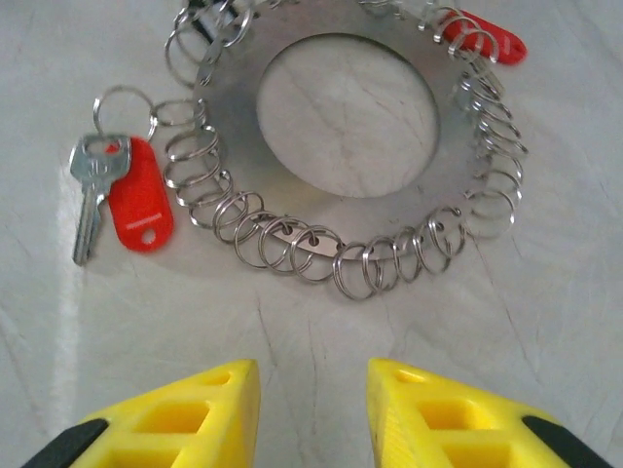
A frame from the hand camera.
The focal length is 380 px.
For alignment with the key at <98, 190>, the direction of travel is left.
For the fingertips to be even with the key at <98, 190>, the arm must advance 2.9 inches.
In the eye-in-hand camera, the up/down gap between the gripper's aim and the key at <98, 190> is 0.9 inches up.
